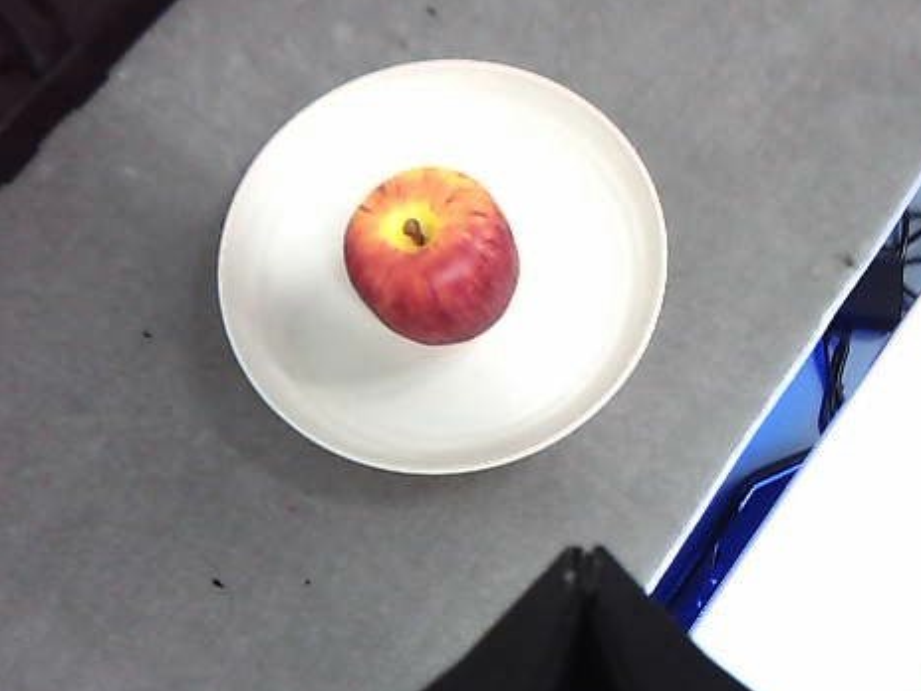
### Please work out how wide the apple is.
7.3cm.

